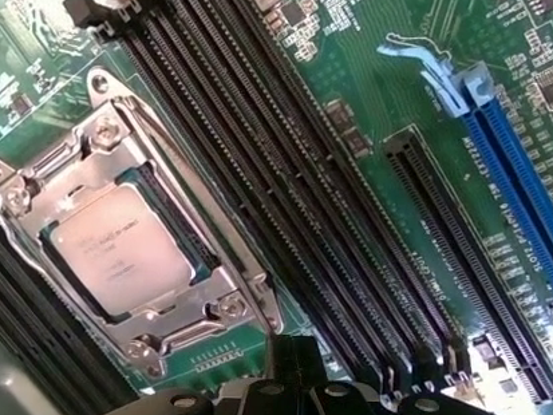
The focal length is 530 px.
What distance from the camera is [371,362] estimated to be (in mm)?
171

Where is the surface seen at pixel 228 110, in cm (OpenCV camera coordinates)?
(-1.4, -2.7, 14.7)

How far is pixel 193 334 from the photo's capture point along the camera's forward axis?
0.184 meters

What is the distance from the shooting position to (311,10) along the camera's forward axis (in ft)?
0.445

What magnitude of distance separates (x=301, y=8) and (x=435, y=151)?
52 mm

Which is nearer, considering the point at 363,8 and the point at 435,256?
the point at 363,8

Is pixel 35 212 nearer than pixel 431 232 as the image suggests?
No

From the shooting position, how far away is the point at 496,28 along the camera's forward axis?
0.422 ft

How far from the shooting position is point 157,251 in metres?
0.169

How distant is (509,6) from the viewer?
12.6 cm

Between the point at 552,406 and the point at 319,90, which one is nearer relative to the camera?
the point at 319,90

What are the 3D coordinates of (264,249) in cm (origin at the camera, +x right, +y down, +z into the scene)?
(-0.4, 1.3, 16.2)

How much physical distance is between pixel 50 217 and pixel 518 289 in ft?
0.490

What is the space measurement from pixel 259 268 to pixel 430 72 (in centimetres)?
8.0

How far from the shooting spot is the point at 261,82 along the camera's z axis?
14.6 cm

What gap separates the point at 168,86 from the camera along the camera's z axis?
148 millimetres

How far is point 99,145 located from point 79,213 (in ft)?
0.081

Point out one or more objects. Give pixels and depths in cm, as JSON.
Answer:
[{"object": "motherboard", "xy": [359, 2], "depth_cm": 13.3}]
